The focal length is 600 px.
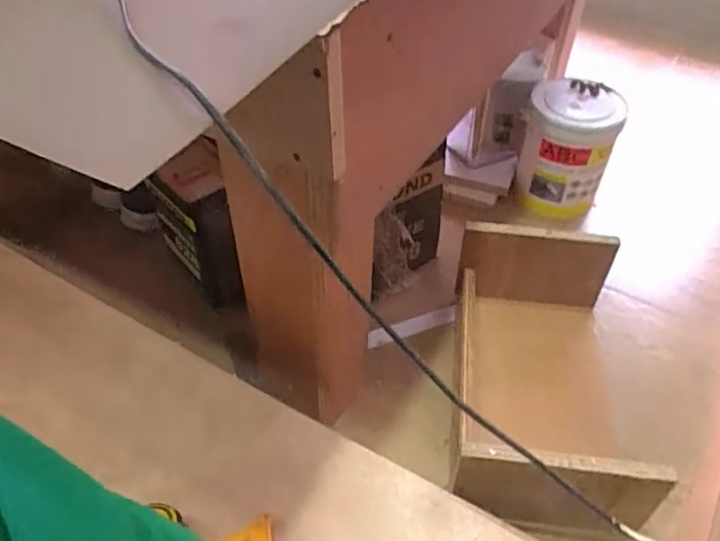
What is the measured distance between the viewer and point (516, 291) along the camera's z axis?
40.40 inches

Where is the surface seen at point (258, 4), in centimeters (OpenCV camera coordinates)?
(-5.5, -14.4, 32.6)

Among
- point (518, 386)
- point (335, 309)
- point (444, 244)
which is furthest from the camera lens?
point (444, 244)

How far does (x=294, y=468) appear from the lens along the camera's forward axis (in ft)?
2.24

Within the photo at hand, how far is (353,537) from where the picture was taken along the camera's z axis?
0.60 metres

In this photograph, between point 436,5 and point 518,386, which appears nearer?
point 436,5

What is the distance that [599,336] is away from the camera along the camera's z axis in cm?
103.3

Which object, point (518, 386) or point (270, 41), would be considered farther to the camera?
point (518, 386)

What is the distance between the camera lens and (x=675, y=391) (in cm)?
92.8

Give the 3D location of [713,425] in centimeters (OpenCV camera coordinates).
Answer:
(51.1, 22.3, 87.2)

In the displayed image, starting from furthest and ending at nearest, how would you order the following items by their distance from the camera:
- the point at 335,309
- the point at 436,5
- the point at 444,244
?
the point at 444,244 → the point at 335,309 → the point at 436,5

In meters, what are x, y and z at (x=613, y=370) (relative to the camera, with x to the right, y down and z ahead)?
(0.421, 0.166, 1.004)

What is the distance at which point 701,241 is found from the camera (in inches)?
67.93

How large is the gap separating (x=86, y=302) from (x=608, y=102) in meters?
1.00

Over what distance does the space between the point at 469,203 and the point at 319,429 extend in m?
0.74

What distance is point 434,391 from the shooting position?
906 mm

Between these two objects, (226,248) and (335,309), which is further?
(226,248)

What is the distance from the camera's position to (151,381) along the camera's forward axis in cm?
77.4

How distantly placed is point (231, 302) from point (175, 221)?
0.20 metres

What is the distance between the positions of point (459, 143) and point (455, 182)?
0.316 feet

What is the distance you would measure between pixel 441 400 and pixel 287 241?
0.36 metres

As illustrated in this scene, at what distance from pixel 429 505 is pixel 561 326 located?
1.606ft

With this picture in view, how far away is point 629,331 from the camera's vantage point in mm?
1029
